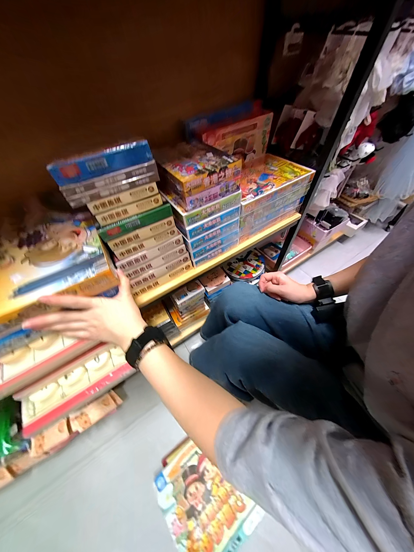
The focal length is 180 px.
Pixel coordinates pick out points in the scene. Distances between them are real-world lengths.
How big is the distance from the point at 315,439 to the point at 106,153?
417 millimetres

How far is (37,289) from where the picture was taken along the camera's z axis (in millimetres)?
255

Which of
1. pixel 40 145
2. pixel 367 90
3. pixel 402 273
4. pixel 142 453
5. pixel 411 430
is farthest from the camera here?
pixel 142 453

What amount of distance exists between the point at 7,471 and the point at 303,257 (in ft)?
4.704

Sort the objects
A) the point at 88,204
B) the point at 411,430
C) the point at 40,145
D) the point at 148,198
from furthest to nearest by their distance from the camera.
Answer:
the point at 40,145
the point at 148,198
the point at 88,204
the point at 411,430

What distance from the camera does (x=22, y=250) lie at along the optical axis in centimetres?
31.7

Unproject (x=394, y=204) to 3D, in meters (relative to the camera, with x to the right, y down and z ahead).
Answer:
(1.171, -0.445, 1.111)

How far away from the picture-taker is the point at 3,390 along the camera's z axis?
27.5 centimetres

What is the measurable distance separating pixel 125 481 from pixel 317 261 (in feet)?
4.890

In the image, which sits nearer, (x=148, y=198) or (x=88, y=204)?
(x=88, y=204)

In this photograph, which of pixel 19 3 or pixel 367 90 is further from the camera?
pixel 367 90

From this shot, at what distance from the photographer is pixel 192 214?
386 mm

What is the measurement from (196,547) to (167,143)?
107.6 cm

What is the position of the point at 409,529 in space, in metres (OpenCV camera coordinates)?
(0.114, 0.144, 0.101)

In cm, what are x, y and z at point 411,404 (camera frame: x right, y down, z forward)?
(17.7, 11.2, 15.4)

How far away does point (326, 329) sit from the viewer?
1.310ft

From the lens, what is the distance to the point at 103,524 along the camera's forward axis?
59.1 cm

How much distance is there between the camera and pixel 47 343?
11.93 inches

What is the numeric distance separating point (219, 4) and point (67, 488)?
1.467 metres

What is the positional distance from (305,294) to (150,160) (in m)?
0.406

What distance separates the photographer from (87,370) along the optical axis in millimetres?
345

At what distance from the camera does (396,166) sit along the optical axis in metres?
0.925

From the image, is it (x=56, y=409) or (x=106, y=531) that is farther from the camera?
(x=106, y=531)
